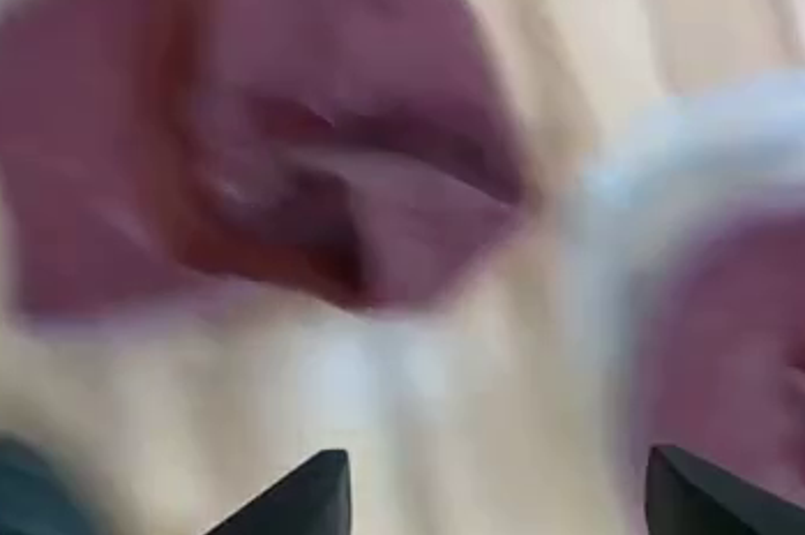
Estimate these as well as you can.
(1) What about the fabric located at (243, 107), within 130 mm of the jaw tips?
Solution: no
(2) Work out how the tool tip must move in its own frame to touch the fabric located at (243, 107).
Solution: 94 mm to the left; 46 mm up; 237 mm forward
